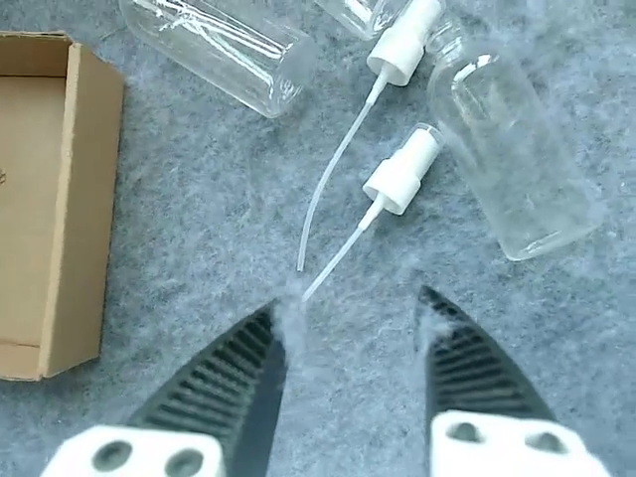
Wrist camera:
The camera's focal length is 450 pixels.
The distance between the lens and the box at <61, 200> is 21.0cm.
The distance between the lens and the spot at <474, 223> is 21.8cm.
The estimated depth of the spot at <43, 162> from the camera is 25.1cm.
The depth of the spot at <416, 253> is 22.1cm.
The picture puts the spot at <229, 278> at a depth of 23.4cm.
